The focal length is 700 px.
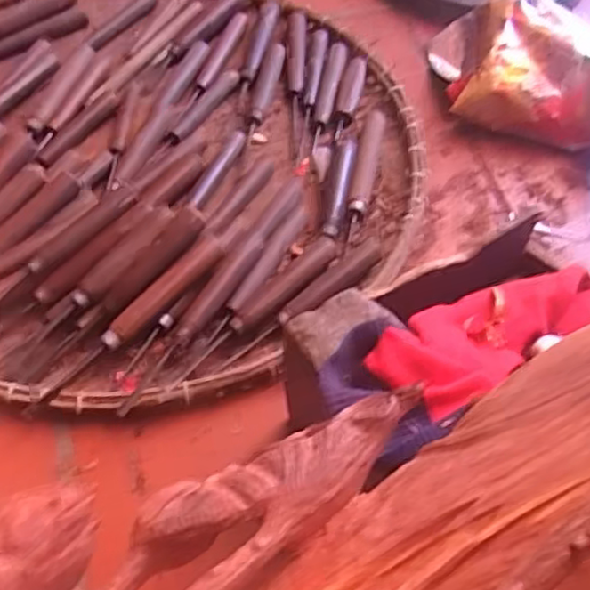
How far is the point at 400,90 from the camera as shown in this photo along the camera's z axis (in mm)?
692

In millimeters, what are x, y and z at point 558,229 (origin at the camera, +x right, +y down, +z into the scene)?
(237, -59, 620)

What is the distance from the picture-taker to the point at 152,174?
62.9cm

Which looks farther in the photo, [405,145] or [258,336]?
[405,145]

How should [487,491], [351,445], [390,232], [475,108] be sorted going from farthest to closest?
[475,108]
[390,232]
[351,445]
[487,491]

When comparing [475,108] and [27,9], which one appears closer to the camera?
[475,108]

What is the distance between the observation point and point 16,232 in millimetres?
582

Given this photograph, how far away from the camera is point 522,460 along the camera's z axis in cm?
21.2

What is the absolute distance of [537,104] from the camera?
65.3 cm

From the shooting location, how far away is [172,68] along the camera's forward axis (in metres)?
0.729

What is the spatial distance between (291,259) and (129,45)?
0.330m

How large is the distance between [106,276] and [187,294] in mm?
64

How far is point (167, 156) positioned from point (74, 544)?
0.467 m

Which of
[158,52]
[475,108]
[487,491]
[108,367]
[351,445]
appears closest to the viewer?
[487,491]

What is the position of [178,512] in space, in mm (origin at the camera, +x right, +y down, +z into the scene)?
(-39, 72, 231)

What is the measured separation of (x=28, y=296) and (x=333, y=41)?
1.332ft

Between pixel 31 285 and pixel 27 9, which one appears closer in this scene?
pixel 31 285

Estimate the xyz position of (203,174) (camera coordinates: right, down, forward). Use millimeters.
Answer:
(-82, -108, 635)

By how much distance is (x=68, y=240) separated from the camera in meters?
0.573

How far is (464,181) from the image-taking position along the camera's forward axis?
2.149ft

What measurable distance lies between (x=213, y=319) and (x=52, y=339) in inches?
4.87

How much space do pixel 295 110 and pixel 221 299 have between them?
0.242 m

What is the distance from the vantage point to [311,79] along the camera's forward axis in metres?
0.710
